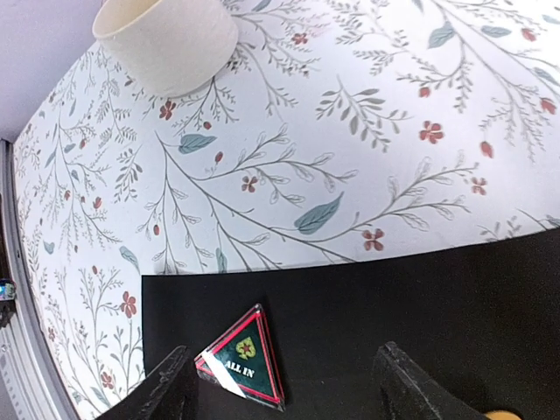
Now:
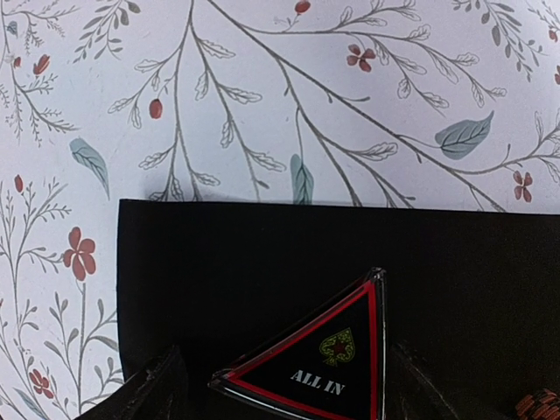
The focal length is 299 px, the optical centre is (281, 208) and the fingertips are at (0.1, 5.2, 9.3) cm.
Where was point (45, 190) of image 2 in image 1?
[109, 273]
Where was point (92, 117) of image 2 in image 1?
[128, 235]
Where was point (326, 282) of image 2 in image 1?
[235, 312]
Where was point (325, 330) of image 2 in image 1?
[237, 338]
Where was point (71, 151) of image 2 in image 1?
[120, 253]
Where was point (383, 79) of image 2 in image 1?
[262, 194]
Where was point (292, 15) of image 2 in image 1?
[213, 164]
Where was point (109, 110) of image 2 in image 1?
[135, 231]
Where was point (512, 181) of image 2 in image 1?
[361, 238]
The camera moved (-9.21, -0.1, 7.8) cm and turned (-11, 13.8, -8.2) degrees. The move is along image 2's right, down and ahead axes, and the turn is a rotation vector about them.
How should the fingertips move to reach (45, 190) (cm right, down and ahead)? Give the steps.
In image 1: (109, 273)
Lens distortion: significant, but it mostly cancels in the depth
Without the rotation = (109, 273) rotated by (11, -13.8, 8.2) degrees = (-5, 186)
Disparity in x = -5 − 45 = -50 px
Pixels from centre = -5 − 281 = -286 px
Depth = (focal length × move right − pixels from centre × move ahead) ÷ disparity = (299 × (-9.21) − (-286) × 7.8) ÷ (-50) = (-2753.79 − (-2230.8)) ÷ (-50) = -522.99 ÷ (-50) = 10.5 cm
Right of the camera ≈ -10.7 cm
Down from the camera ≈ -0.8 cm
From the fingertips = (right, down, depth) − fingertips = (-10.7, -0.8, 10.5) − (0.1, 5.2, 9.3) = (-10.8, -6.0, 1.2) cm
Is that point where the fingertips would close? no
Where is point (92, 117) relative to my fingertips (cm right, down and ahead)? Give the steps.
In image 1: (128, 235)
Lens distortion: significant, but it mostly cancels in the depth
Without the rotation = (128, 235) rotated by (11, -13.8, 8.2) degrees = (22, 145)
Disparity in x = 22 − 92 = -70 px
Pixels from centre = 22 − 281 = -259 px
Depth = (focal length × move right − pixels from centre × move ahead) ÷ disparity = (299 × (-9.21) − (-259) × 7.8) ÷ (-70) = (-2753.79 − (-2020.2)) ÷ (-70) = -733.59 ÷ (-70) = 10.5 cm
Right of the camera ≈ -8.0 cm
Down from the camera ≈ -3.8 cm
From the fingertips = (right, down, depth) − fingertips = (-8.0, -3.8, 10.5) − (0.1, 5.2, 9.3) = (-8.1, -9.0, 1.2) cm
Is that point where the fingertips would close? no
